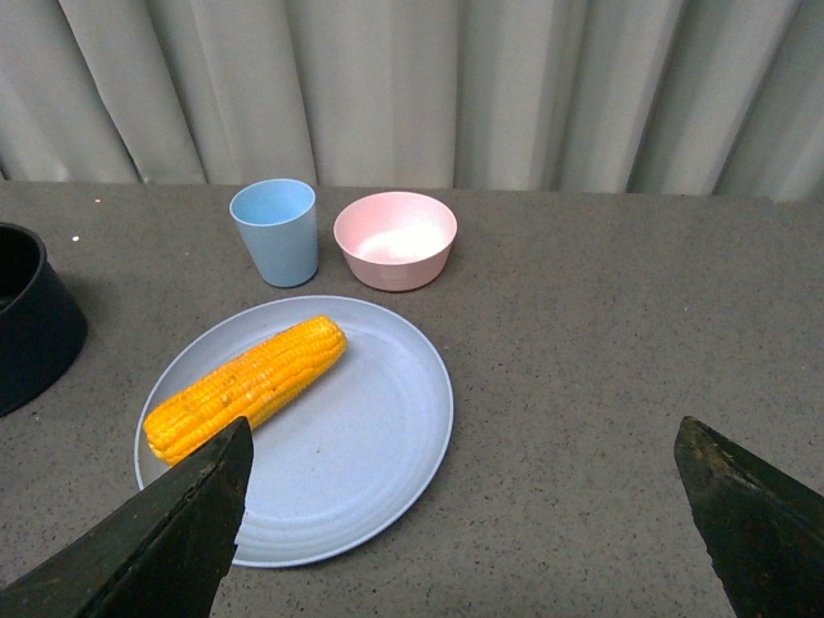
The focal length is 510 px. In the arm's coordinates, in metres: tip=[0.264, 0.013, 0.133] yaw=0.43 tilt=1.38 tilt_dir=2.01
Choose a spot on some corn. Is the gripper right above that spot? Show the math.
Corn: pixel (252, 386)
Where the gripper would land: below the image
Error right in the image: about -0.128 m
Error up in the image: about 0.176 m
Image right, in the arm's axes = (cos(yaw), sin(yaw)) = (cos(0.43), sin(0.43)) = (0.909, 0.417)
Image up, in the arm's axes = (-sin(yaw), cos(yaw)) = (-0.417, 0.909)
Move = error right * image right + error up * image up = -0.128 * (0.909, 0.417) + 0.176 * (-0.417, 0.909) = (-0.190, 0.107) m
Goal = tip + move = (0.264, 0.013) + (-0.190, 0.107) = (0.074, 0.120) m
Length of the move = sqrt((-0.190)^2 + 0.107^2) = 0.218 m
Lined up (within 0.02 m)? 0.218 >= 0.02, so no
